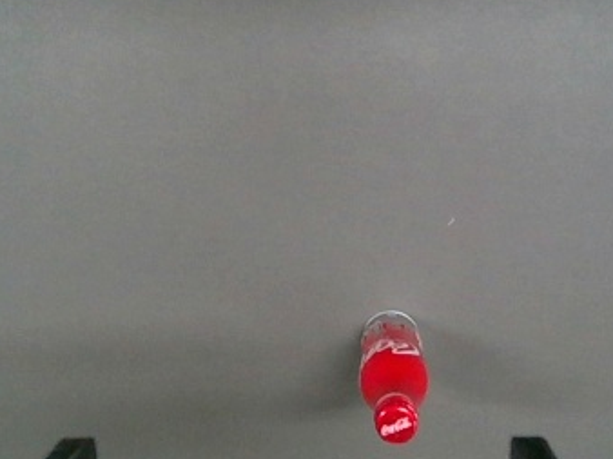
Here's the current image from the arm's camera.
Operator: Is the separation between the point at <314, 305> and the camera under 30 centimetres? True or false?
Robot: False
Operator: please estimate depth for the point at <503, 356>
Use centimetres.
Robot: 63.0 centimetres
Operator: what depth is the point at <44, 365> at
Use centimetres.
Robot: 65.8 centimetres
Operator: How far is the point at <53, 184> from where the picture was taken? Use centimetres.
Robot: 62.7 centimetres
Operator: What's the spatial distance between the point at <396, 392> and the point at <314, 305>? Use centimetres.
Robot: 13.6 centimetres
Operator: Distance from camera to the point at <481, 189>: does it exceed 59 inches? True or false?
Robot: False
